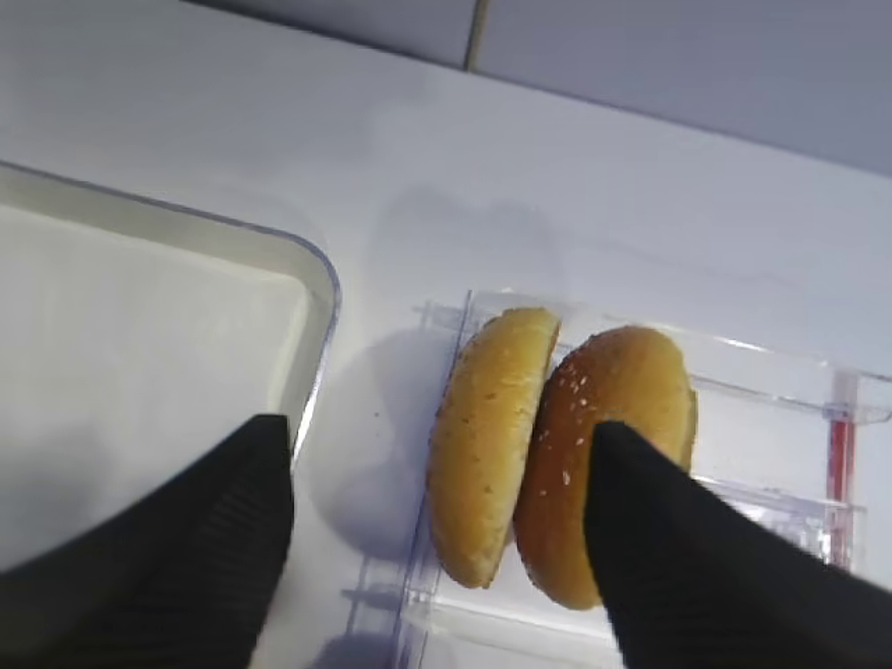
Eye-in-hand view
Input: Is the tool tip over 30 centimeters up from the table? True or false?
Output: False
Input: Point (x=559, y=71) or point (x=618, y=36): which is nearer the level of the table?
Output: Point (x=559, y=71)
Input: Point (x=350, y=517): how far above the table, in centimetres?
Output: 0.0 centimeters
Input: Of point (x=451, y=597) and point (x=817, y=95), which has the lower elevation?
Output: Point (x=451, y=597)
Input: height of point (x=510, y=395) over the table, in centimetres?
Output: 9.9 centimeters
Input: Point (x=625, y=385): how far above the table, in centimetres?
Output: 9.5 centimeters
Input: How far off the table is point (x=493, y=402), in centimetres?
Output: 9.8 centimeters
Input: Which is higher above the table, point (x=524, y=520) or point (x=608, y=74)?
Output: Point (x=524, y=520)
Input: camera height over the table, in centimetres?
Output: 28.8 centimeters
